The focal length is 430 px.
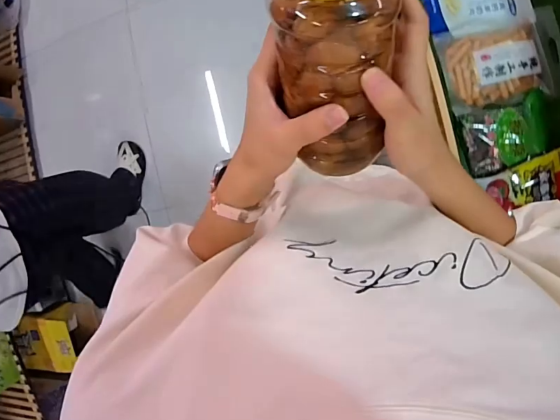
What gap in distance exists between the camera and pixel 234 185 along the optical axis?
34.4 centimetres

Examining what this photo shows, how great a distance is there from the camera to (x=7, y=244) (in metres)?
0.70

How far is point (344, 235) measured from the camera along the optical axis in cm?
33.1

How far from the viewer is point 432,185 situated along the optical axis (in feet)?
0.99

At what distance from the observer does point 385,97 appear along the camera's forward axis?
0.785 ft

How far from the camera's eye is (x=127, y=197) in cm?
142.2

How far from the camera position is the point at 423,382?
0.20 metres

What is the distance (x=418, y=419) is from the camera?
0.18 m

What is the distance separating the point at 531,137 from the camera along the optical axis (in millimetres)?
751
